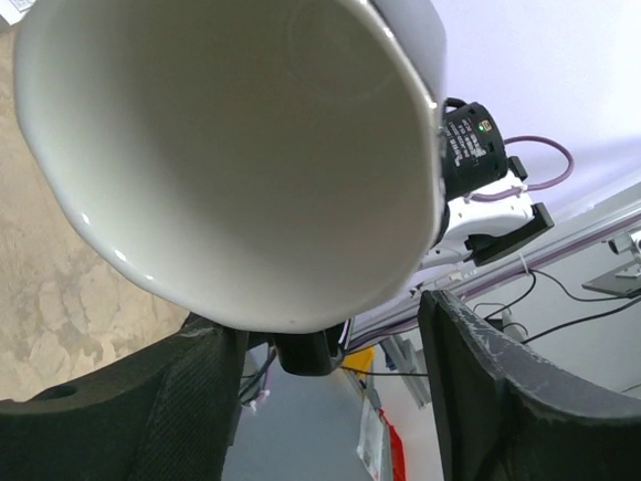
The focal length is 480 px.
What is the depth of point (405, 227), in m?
0.093
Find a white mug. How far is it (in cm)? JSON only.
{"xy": [185, 113], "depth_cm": 10.9}
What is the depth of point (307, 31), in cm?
11.6
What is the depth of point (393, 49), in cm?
7.1
